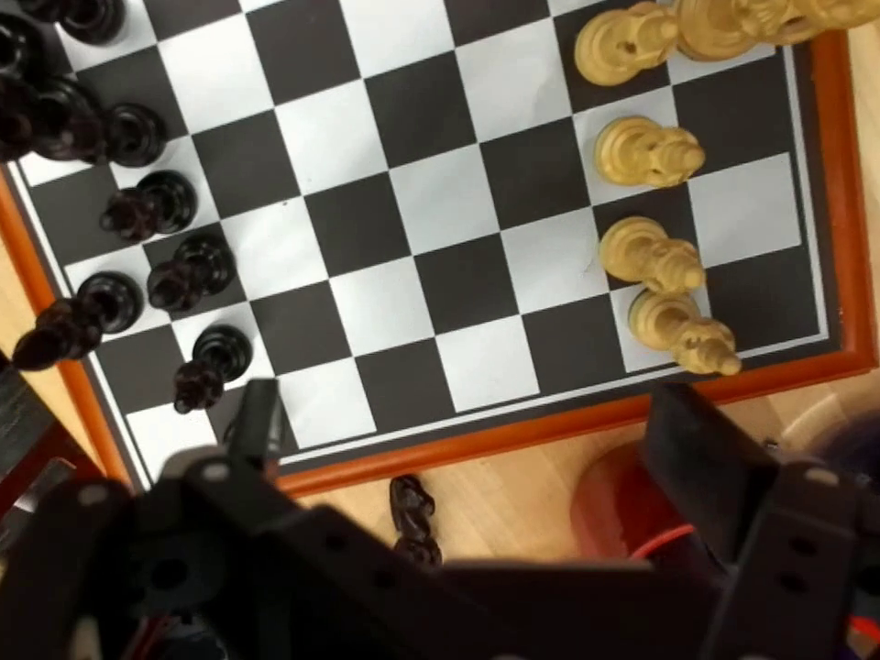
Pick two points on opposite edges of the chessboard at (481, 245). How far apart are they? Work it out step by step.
Physical size ≈ 38.3 cm
Edges: (9, 245), (864, 245)
Apparent size = 864 - 9 = 855 px
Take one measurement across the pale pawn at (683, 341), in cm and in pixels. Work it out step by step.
Physical size ≈ 2.0 cm
Edges: (673, 358), (700, 313)
Apparent size = √((700 - 673)² + (358 - 313)²) = 52 px
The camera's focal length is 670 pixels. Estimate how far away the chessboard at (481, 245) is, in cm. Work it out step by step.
Distance = focal length · physical size / apparent size = 670 · 38.3 / 855 = 30.0 cm
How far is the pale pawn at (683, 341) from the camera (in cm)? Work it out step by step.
Distance = focal length · physical size / apparent size = 670 · 2.0 / 52 = 25.8 cm
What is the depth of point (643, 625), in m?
0.084
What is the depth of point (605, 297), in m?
0.300
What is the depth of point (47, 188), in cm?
30.8
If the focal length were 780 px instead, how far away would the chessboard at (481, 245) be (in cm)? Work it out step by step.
Distance = focal length · physical size / apparent size = 780 · 38.3 / 855 = 34.9 cm
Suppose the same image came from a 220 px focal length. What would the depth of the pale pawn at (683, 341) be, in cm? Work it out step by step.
Distance = focal length · physical size / apparent size = 220 · 2.0 / 52 = 8.5 cm
